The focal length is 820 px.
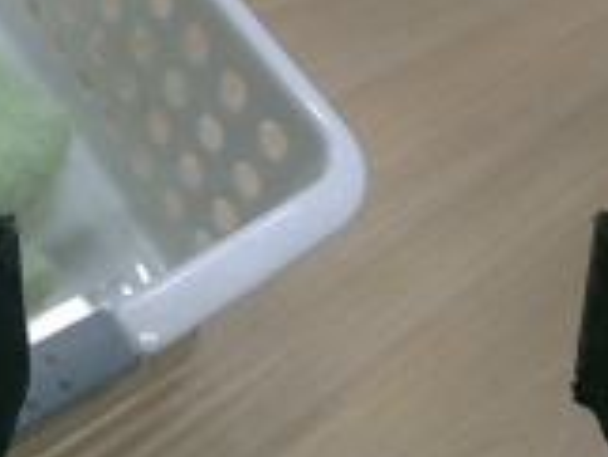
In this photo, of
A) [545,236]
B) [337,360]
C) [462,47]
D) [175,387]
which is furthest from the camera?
[462,47]

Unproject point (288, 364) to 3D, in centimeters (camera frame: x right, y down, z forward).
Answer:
(-0.5, 3.8, 23.4)

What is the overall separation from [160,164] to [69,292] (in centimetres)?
4.2

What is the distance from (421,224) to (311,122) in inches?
4.72

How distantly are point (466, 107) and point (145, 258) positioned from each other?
0.496 ft

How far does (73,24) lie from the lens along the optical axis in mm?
222

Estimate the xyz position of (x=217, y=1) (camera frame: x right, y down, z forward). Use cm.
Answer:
(-1.9, -5.0, 17.8)

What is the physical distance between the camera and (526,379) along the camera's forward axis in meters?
0.266

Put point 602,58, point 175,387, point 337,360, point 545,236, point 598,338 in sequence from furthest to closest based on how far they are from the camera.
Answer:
point 602,58 → point 545,236 → point 337,360 → point 175,387 → point 598,338

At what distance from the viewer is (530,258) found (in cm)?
29.4

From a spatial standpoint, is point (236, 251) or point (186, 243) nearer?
point (236, 251)

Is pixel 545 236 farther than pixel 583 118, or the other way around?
pixel 583 118

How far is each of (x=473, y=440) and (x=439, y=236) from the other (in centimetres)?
7.0

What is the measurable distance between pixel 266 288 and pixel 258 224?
0.095 m

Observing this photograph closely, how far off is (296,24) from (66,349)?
210 mm

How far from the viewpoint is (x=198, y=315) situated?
0.451ft

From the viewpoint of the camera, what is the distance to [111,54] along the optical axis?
0.703 ft

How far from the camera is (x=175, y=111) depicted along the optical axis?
0.667 ft

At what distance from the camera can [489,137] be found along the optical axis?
31.8 cm

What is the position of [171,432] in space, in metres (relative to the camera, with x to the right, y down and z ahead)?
(-0.034, 0.052, 0.210)

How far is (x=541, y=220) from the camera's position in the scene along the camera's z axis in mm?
306

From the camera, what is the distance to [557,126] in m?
0.337

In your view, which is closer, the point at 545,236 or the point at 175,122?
the point at 175,122
